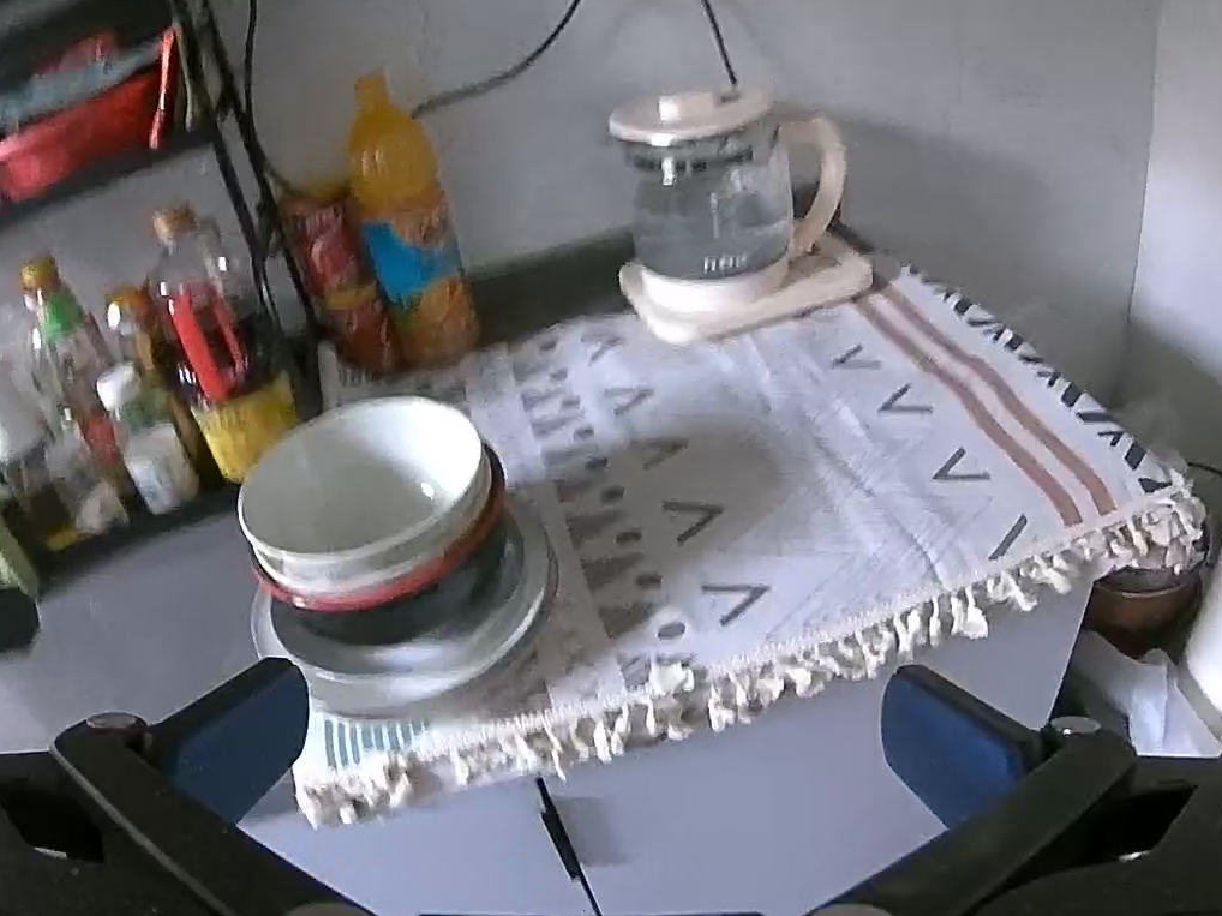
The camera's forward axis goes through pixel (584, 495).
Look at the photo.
<question>Compute the position of the orange juice bottle relative to the camera in meters. Axis convention: x right, y down, z forward.</question>
<answer>(-0.172, -0.251, 0.751)</answer>
